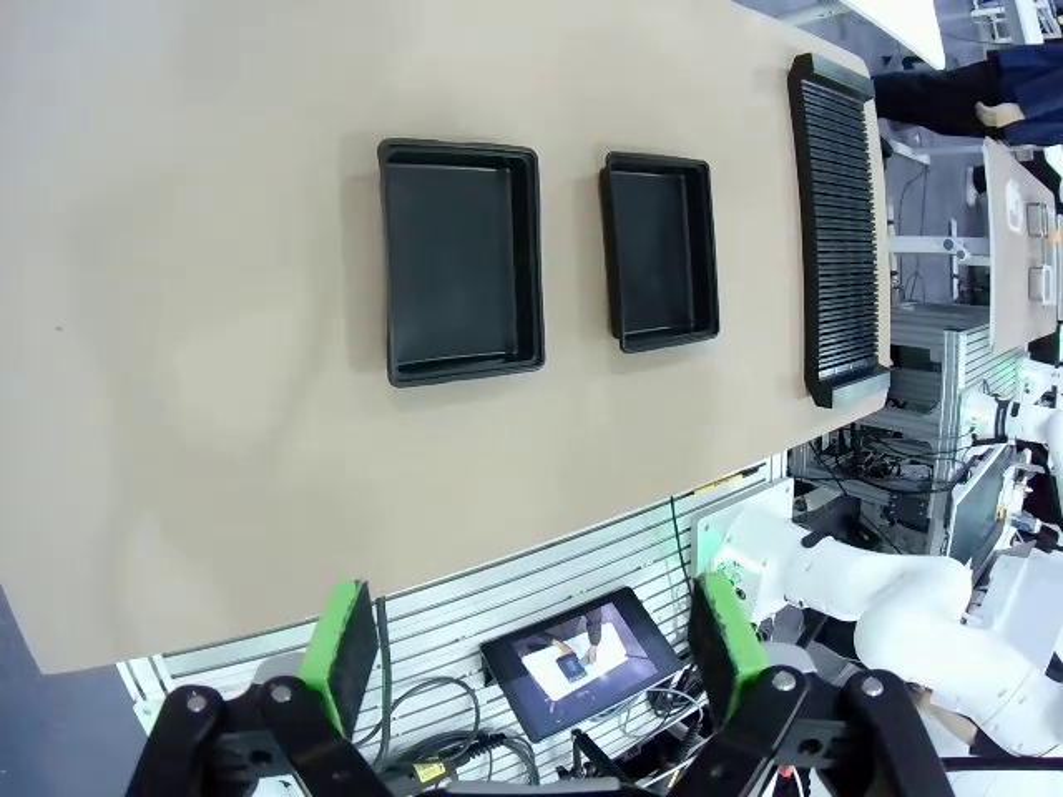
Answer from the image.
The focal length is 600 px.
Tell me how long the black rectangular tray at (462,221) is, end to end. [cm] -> 19.0
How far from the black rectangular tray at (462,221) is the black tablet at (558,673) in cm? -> 56.2
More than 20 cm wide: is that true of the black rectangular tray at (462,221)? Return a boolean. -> false
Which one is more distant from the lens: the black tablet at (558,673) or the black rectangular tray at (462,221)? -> black tablet
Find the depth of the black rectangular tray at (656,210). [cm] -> 58.7
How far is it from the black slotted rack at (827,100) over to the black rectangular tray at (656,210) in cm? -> 37.1
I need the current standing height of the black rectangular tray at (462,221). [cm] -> 2.8
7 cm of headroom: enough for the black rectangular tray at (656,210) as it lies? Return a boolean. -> true
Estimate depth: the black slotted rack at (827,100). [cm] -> 68.3
